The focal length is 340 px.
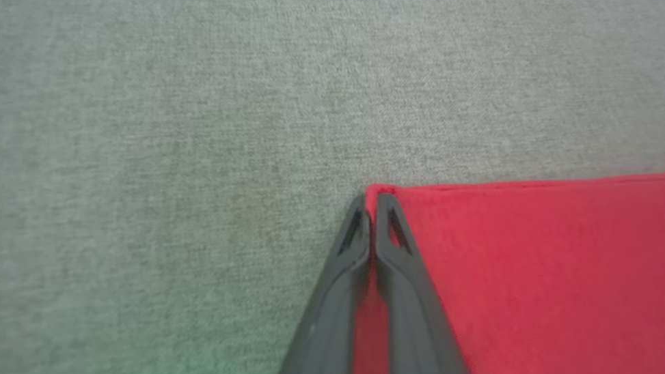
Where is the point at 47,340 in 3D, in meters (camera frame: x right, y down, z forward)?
(-0.070, 0.038, 0.084)

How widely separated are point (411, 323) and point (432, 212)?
0.143ft

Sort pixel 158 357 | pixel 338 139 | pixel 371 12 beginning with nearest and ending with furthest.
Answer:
pixel 158 357 → pixel 338 139 → pixel 371 12

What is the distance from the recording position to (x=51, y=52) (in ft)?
0.36

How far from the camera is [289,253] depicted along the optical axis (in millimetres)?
94

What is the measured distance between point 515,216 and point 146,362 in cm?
11.2

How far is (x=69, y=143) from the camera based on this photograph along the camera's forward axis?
0.10 meters

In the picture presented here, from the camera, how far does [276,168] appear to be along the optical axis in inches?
4.01

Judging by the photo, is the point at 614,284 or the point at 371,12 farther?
the point at 371,12

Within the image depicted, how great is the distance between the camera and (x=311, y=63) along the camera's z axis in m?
0.12

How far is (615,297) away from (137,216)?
0.15 metres

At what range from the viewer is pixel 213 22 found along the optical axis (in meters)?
0.12

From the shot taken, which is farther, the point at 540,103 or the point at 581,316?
the point at 540,103

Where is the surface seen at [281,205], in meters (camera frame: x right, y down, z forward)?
(-0.015, 0.005, 0.098)

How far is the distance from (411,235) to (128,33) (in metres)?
0.11

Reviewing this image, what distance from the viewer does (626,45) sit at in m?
0.14

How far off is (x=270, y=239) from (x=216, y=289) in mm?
19

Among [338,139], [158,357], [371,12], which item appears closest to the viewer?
[158,357]

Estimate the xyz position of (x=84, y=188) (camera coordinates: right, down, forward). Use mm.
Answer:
(-68, 1, 97)

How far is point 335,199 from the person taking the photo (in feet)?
0.33

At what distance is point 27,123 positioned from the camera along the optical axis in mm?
102

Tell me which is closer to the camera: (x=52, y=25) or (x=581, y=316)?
(x=581, y=316)

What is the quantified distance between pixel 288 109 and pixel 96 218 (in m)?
0.06
